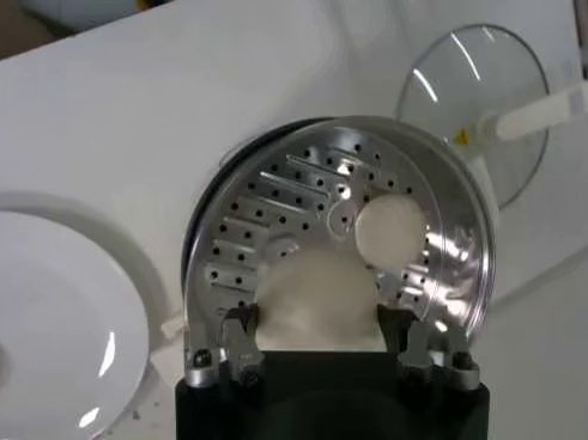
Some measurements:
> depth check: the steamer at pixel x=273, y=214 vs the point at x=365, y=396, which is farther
steamer at pixel x=273, y=214
